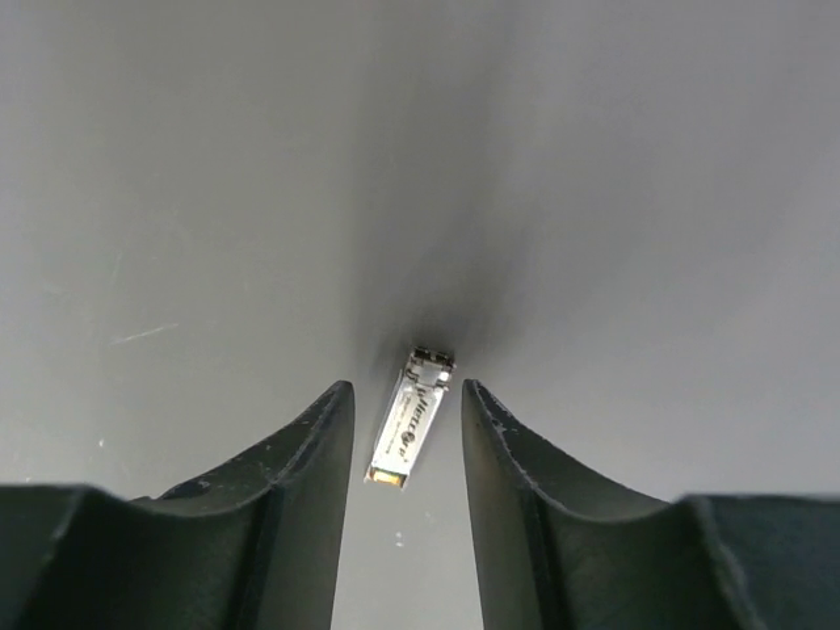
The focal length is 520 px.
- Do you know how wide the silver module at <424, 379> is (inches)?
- 0.5 inches
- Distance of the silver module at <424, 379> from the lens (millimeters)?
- 153 millimeters
